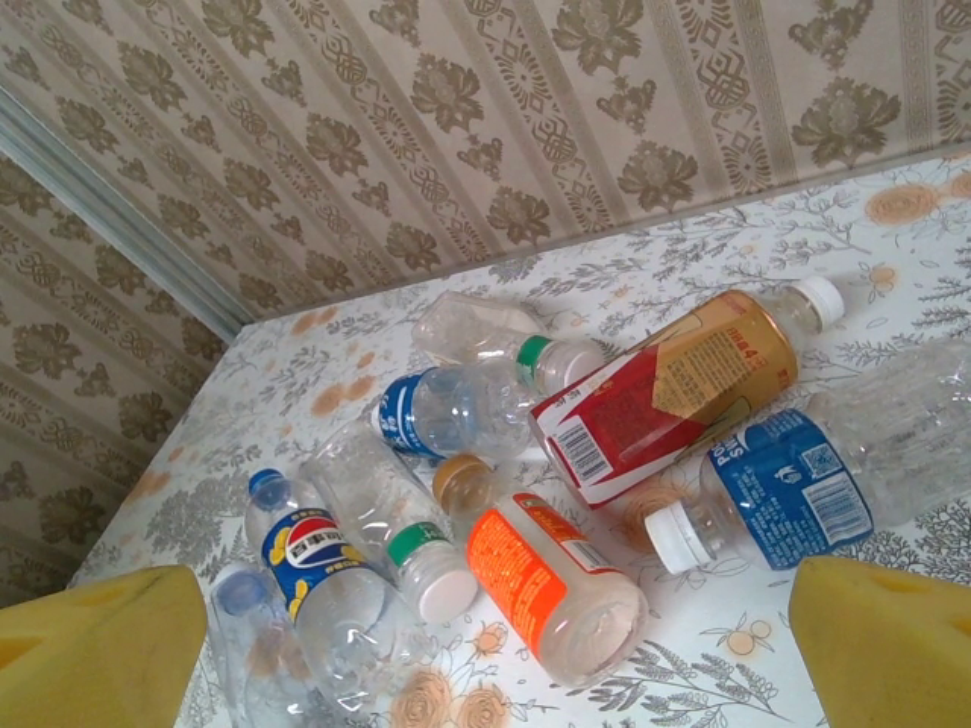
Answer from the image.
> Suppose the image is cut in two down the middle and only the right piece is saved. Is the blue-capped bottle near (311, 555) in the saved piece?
No.
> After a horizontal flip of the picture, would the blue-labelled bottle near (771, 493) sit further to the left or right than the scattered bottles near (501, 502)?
Left.
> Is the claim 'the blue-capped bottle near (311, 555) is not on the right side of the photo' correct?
Yes.
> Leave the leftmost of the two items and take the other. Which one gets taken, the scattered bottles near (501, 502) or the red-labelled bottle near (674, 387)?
The red-labelled bottle.
